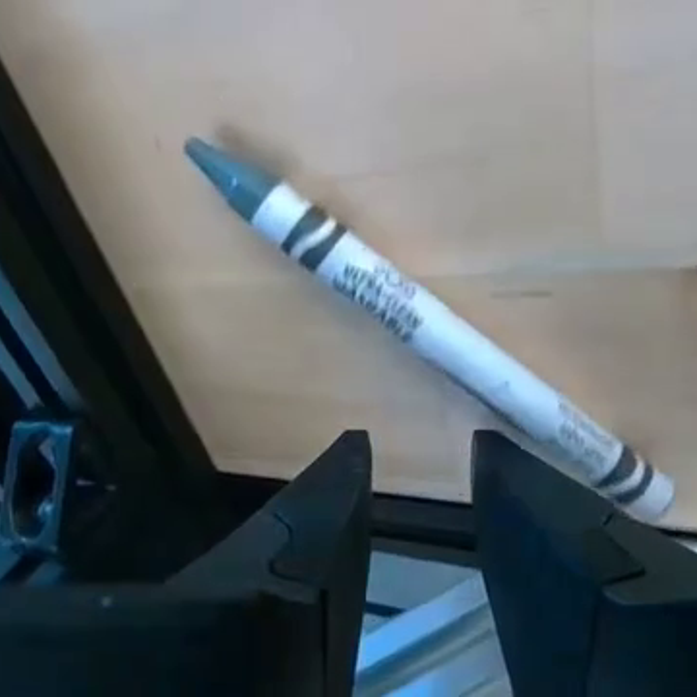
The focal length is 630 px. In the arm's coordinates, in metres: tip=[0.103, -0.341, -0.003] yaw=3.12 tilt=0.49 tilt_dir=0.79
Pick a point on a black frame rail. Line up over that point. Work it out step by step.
Black frame rail: pixel (37, 291)
Spot straight below the gripper: (446, 416)
Gap right in the picture ≈ -0.082 m
Gap up in the picture ≈ 0.015 m
Picture right, in the arm's axes = (cos(yaw), sin(yaw)) = (cos(3.12), sin(3.12)) = (-1.000, 0.022)
Picture up, in the arm's axes = (-sin(yaw), cos(yaw)) = (-0.022, -1.000)
Move = gap right × picture right + gap up × picture up = -0.082 × (-1.000, 0.022) + 0.015 × (-0.022, -1.000) = (0.082, -0.017) m
Goal = tip + move = (0.103, -0.341) + (0.082, -0.017) = (0.185, -0.358) m
Distance to move = √(0.082² + (-0.017)²) = 0.084 m
Lined up before moving (within 0.02 m)? 0.084 ≥ 0.02, so no
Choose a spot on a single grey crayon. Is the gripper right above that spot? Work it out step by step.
Single grey crayon: pixel (423, 324)
Spot straight below the gripper: (446, 416)
Gap right in the picture ≈ -0.005 m
Gap up in the picture ≈ 0.024 m
Picture right, in the arm's axes = (cos(yaw), sin(yaw)) = (cos(3.12), sin(3.12)) = (-1.000, 0.022)
Picture up, in the arm's axes = (-sin(yaw), cos(yaw)) = (-0.022, -1.000)
Move = gap right × picture right + gap up × picture up = -0.005 × (-1.000, 0.022) + 0.024 × (-0.022, -1.000) = (0.004, -0.024) m
Goal = tip + move = (0.103, -0.341) + (0.004, -0.024) = (0.107, -0.365) m
Distance to move = √(0.004² + (-0.024)²) = 0.024 m
Lined up (within 0.02 m)? 0.024 ≥ 0.02, so no
